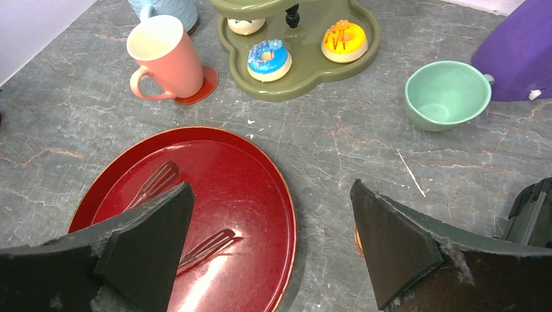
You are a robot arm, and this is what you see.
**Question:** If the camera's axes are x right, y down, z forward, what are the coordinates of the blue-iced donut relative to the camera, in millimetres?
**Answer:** (-8, -151, 432)

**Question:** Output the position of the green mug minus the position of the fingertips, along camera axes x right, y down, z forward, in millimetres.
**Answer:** (227, -107, 215)

